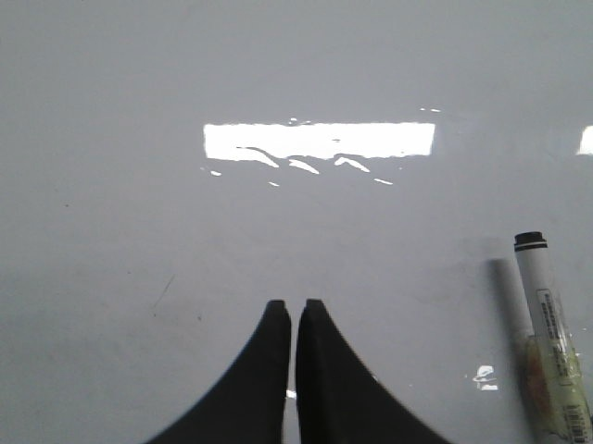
The distance between the camera and the point at <220, 296> comes out to 21.9 cm.
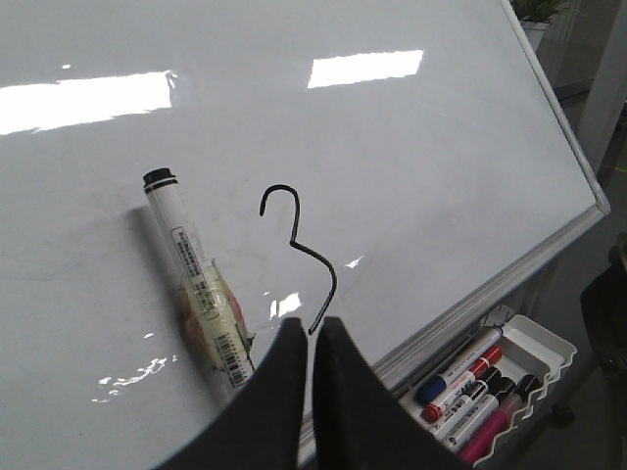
The distance between the camera and the point at <69, 173> comes out to 22.4 cm.
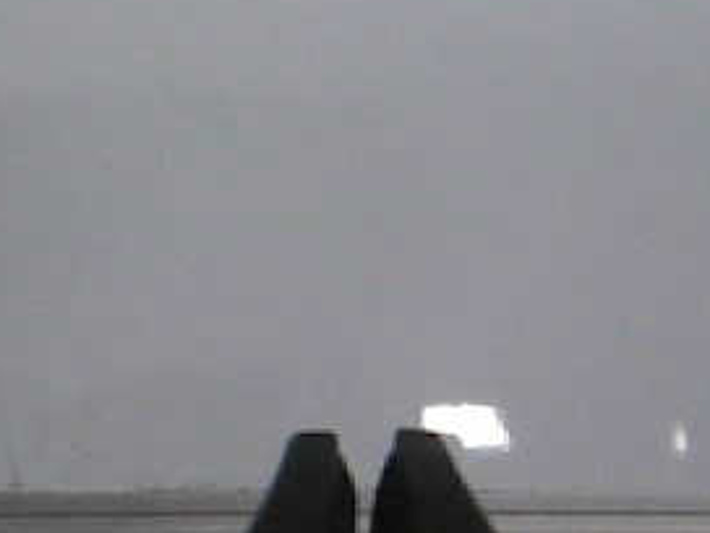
The distance between the camera and the point at <277, 495> comes out to 10.0 cm.
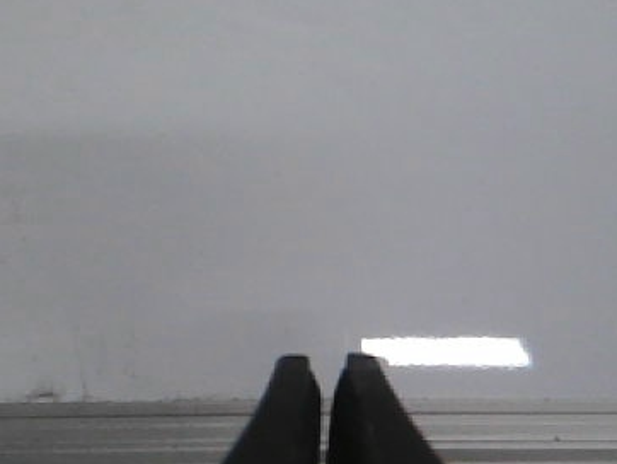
The distance between the camera and the point at <309, 340> comes out to 17.7 cm.
